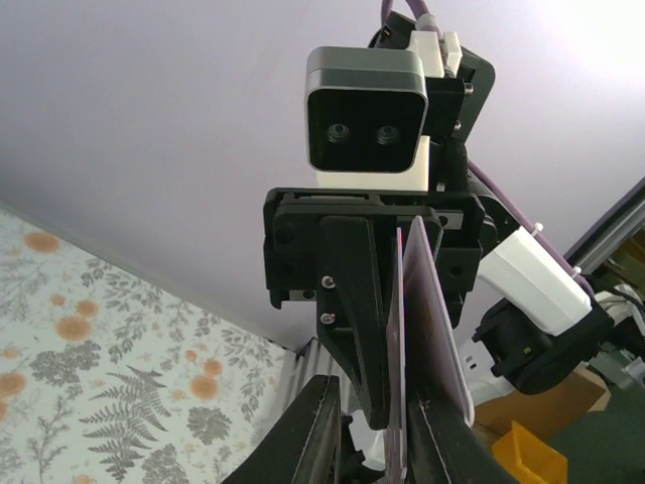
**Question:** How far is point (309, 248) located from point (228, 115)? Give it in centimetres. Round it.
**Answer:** Around 55 centimetres.

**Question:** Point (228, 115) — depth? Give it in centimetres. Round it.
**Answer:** Estimated at 68 centimetres.

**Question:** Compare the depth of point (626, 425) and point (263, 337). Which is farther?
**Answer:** Point (626, 425), by depth.

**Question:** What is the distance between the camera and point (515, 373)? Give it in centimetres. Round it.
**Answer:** 45 centimetres from the camera.

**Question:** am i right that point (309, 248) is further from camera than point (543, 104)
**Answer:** no

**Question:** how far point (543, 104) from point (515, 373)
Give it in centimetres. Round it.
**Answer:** I get 40 centimetres.

